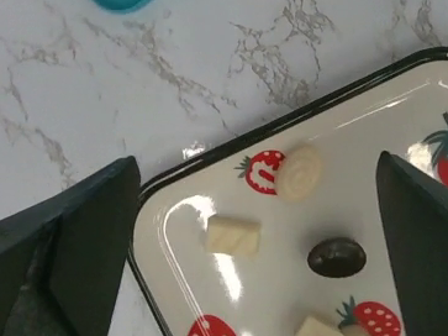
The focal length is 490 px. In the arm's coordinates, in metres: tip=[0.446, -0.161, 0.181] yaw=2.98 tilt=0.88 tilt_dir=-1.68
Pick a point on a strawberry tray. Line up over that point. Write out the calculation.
Strawberry tray: at (439, 109)
Spot straight below the gripper: (277, 135)
Error right in the image ~ 0.106 m
Error up in the image ~ 0.016 m
Image right, in the arm's axes = (cos(yaw), sin(yaw)) = (cos(2.98), sin(2.98)) = (-0.987, 0.161)
Image up, in the arm's axes = (-sin(yaw), cos(yaw)) = (-0.161, -0.987)
Move = error right * image right + error up * image up = 0.106 * (-0.987, 0.161) + 0.016 * (-0.161, -0.987) = (-0.107, 0.001) m
Goal = tip + move = (0.446, -0.161) + (-0.107, 0.001) = (0.339, -0.160) m
Length of the move = sqrt((-0.107)**2 + 0.001**2) = 0.107 m
Lined up before the move (within 0.02 m)? 0.107 >= 0.02, so no
